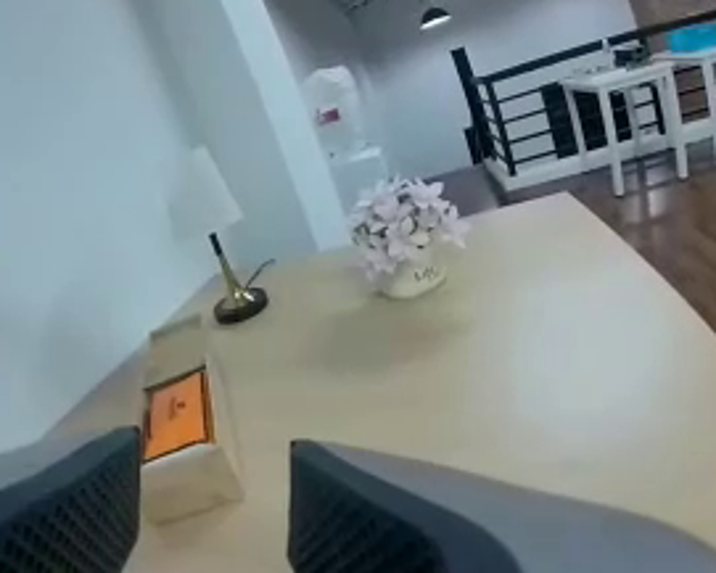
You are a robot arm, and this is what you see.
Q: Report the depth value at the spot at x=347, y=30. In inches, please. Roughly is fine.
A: 196 inches
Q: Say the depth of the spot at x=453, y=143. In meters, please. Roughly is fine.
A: 5.22 meters
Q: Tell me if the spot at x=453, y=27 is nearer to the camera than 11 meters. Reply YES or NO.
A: YES
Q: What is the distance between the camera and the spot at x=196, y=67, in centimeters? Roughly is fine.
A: 118 centimeters
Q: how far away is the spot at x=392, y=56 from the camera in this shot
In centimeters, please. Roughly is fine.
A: 497 centimeters
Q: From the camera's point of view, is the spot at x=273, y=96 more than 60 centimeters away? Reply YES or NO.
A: YES
